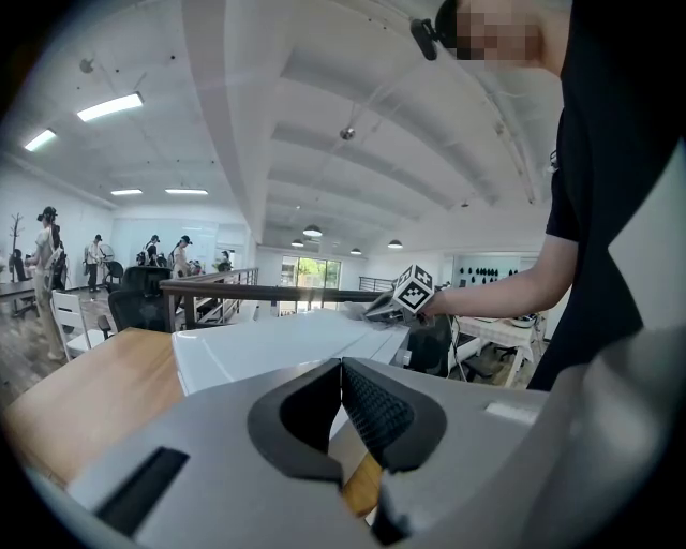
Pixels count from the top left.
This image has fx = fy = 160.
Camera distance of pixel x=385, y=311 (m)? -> 0.40
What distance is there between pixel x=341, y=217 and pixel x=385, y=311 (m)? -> 5.53
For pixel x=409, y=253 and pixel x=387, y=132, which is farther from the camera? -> pixel x=409, y=253
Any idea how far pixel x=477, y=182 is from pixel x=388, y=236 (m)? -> 3.65
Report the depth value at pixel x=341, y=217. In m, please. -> 5.49
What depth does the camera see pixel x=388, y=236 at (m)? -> 6.22
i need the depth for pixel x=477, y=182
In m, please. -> 2.93
